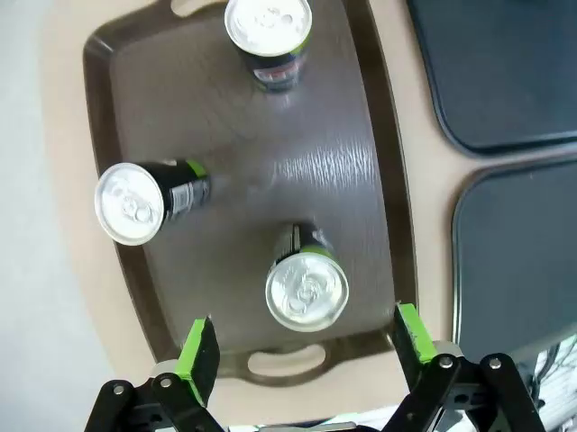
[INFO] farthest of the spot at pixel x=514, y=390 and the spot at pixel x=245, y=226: the spot at pixel x=245, y=226
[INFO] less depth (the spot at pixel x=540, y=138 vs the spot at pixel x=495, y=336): the spot at pixel x=540, y=138
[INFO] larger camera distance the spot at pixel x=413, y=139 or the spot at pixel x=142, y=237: the spot at pixel x=413, y=139
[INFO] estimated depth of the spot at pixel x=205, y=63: 282 mm
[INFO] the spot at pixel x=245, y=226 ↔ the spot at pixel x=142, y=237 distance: 128 mm
